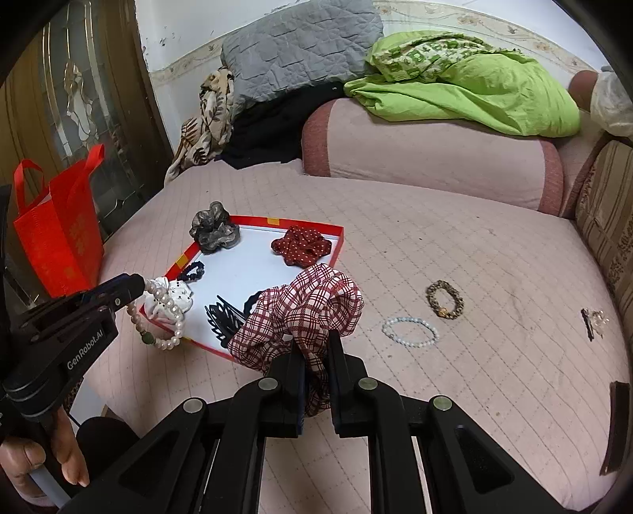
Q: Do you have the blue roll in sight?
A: no
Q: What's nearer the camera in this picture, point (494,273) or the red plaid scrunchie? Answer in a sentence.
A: It's the red plaid scrunchie.
